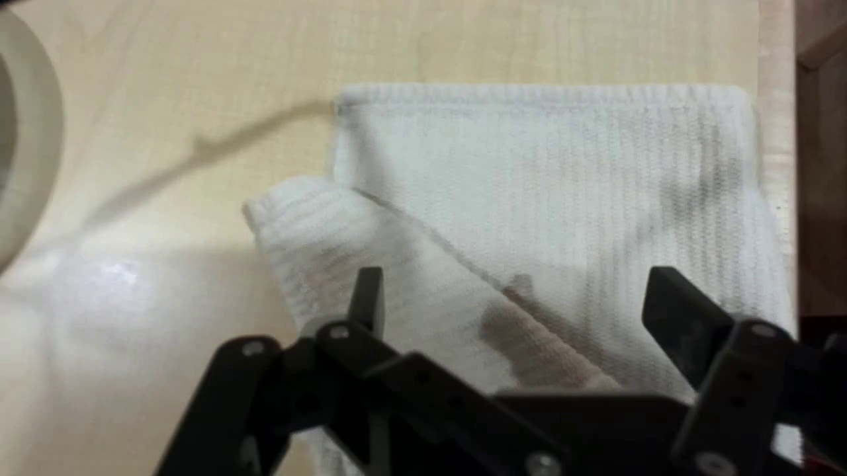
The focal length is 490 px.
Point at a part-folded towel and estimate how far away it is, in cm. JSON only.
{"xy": [549, 172], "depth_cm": 24.5}
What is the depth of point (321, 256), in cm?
21.3
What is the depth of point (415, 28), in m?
0.27
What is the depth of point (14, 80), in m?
0.27
